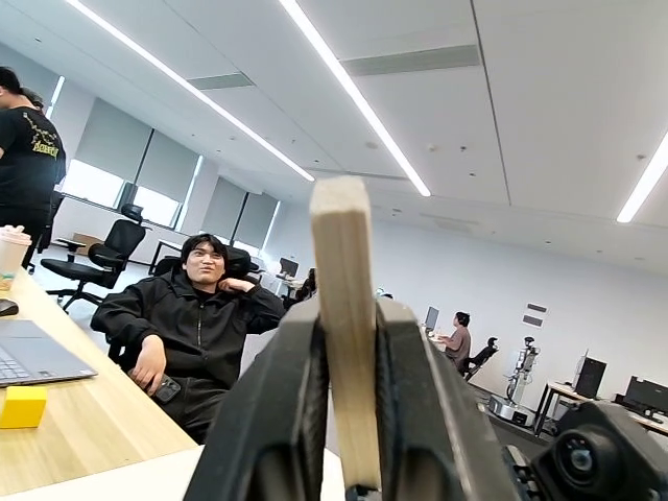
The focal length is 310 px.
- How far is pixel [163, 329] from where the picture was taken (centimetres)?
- 120.5 cm
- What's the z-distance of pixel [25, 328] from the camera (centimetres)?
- 78.4 cm
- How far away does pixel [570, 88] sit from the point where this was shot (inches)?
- 80.9 in
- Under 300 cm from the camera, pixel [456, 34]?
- yes
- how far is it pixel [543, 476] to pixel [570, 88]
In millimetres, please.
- 2689 mm
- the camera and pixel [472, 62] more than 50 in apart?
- yes
